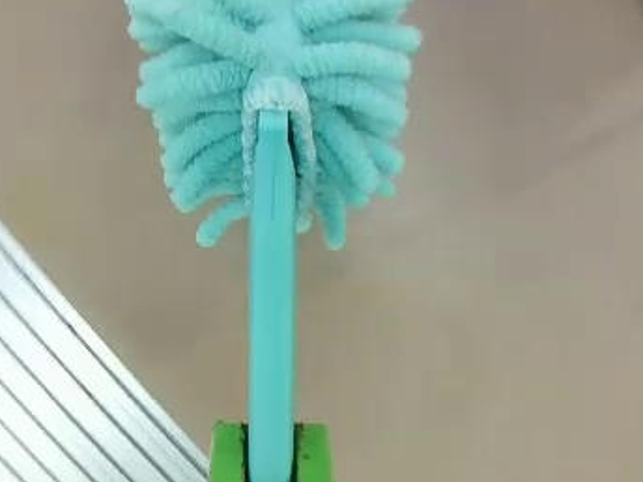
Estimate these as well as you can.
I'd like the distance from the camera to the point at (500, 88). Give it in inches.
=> Roughly 14.7 in.
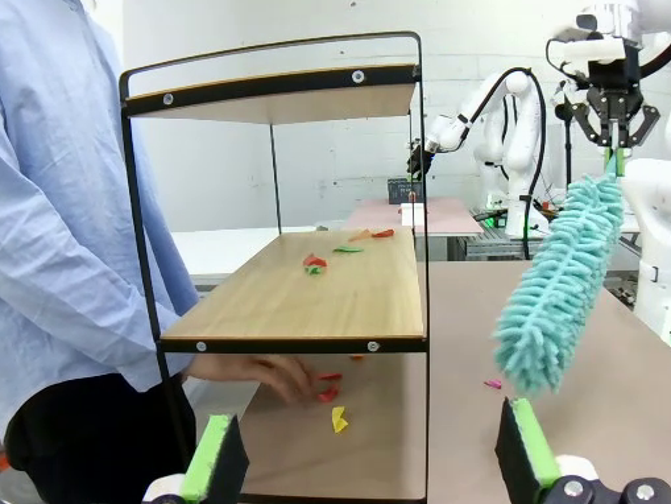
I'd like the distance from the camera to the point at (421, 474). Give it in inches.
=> Roughly 15.6 in.
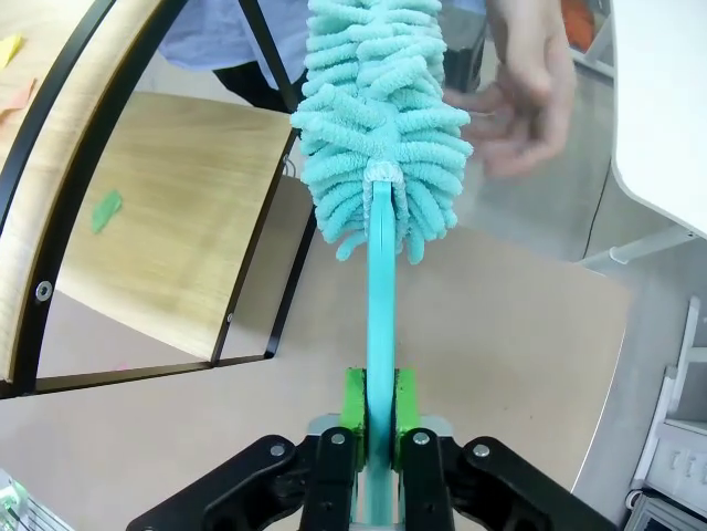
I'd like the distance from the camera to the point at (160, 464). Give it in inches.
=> Roughly 17.9 in.
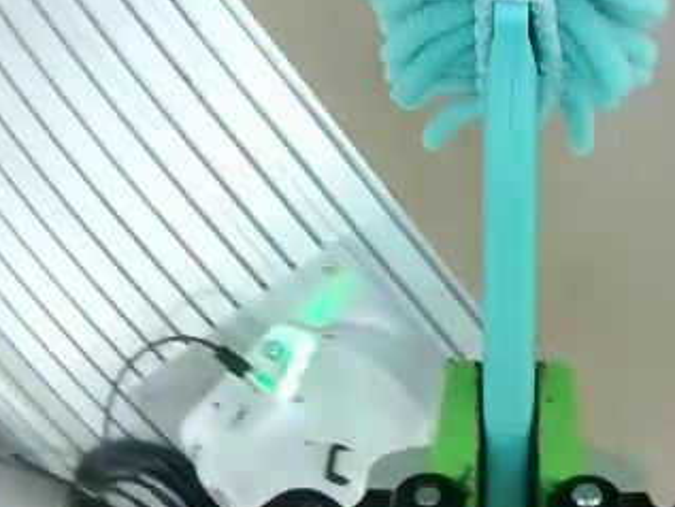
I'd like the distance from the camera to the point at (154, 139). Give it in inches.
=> Roughly 22.5 in.
